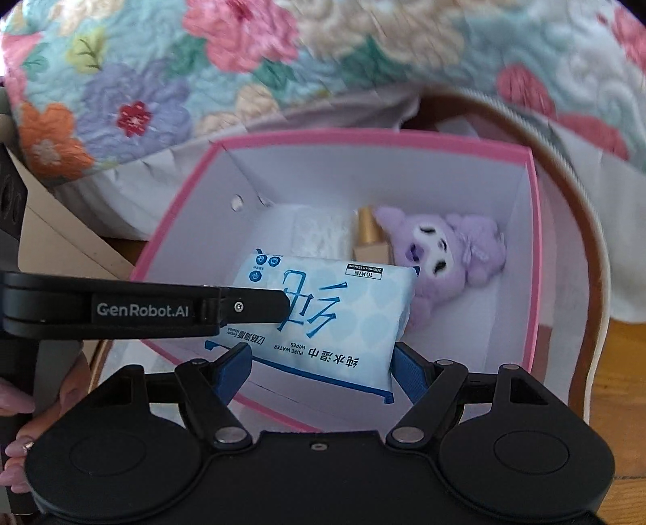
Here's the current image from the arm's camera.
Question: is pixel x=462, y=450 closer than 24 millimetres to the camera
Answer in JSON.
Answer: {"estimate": false}

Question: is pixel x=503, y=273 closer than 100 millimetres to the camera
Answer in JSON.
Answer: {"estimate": false}

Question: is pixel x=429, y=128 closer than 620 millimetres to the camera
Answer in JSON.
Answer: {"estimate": true}

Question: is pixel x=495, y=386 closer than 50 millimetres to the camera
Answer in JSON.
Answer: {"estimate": false}

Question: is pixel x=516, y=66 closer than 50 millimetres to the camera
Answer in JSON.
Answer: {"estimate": false}

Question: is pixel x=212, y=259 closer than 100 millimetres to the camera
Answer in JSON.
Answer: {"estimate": false}

